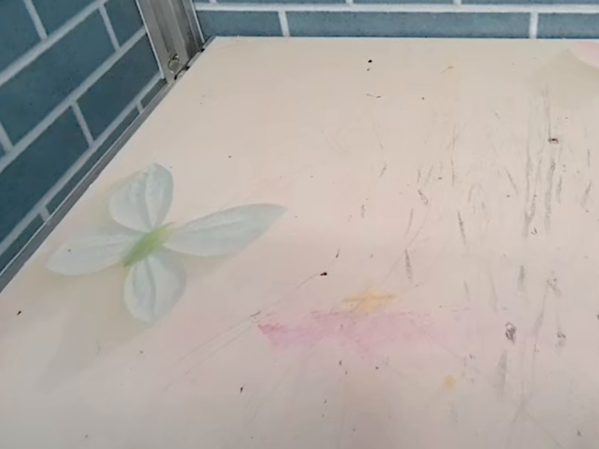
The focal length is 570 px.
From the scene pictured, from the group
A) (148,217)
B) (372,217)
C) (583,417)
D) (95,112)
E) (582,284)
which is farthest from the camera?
(95,112)

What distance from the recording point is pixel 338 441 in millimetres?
226

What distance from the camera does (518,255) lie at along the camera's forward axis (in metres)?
0.27

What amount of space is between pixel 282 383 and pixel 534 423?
102 millimetres

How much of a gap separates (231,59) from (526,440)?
1.136 ft

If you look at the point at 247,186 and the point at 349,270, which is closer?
the point at 349,270

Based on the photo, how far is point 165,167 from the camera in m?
0.37

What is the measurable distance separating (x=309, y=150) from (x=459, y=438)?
192mm

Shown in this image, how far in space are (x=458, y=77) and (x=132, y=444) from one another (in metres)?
0.28

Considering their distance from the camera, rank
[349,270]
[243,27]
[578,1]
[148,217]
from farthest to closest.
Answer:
[243,27] → [578,1] → [148,217] → [349,270]

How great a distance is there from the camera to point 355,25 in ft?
1.61

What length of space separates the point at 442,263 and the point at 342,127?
0.422ft

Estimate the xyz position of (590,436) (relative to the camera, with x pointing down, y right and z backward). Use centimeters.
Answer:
(7.3, 10.8, -20.1)

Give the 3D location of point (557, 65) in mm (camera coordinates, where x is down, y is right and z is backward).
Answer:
(-104, 184, -371)

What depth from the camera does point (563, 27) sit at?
0.43 meters

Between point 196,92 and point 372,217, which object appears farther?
point 196,92

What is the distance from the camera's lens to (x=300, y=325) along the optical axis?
0.879 feet

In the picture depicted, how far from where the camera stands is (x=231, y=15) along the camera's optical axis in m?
0.53

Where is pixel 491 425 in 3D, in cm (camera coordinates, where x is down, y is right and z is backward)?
(7.1, 7.4, -21.4)

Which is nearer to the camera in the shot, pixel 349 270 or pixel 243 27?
pixel 349 270

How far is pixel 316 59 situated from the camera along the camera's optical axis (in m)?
0.44

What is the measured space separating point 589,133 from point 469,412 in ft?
0.61

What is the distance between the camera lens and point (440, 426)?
0.719 feet
